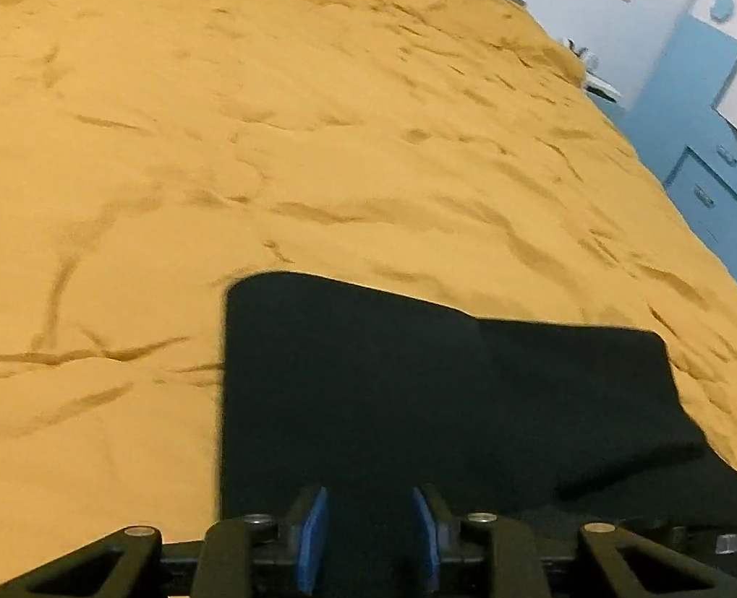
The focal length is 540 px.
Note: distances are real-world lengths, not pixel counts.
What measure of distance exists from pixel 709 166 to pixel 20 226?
6.374 feet

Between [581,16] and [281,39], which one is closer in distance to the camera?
[281,39]

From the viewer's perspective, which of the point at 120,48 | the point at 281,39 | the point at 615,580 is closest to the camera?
the point at 615,580

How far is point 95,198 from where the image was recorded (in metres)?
0.351

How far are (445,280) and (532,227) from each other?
0.141 m

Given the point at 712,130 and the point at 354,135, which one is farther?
the point at 712,130

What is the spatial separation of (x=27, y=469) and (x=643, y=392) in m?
0.350

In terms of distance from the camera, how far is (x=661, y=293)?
474 mm

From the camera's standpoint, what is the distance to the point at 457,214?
457mm

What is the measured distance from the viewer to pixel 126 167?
1.272 feet

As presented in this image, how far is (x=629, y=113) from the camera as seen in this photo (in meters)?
2.021

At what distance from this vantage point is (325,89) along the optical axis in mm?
618

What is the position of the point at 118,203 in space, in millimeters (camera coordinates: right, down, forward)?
(-178, -72, 354)

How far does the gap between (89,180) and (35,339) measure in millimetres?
163

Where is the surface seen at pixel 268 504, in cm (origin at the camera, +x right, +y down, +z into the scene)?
(-3.6, 7.3, 18.2)

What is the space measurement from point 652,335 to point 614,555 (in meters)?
0.326

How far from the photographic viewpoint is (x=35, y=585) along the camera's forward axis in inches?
2.54

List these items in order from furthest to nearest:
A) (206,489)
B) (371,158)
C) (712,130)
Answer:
(712,130) → (371,158) → (206,489)

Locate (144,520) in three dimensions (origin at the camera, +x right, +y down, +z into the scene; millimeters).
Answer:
(-94, 90, 198)

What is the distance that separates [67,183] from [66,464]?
240 mm

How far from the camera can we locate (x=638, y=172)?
2.673 ft

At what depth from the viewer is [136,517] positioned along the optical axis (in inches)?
7.77
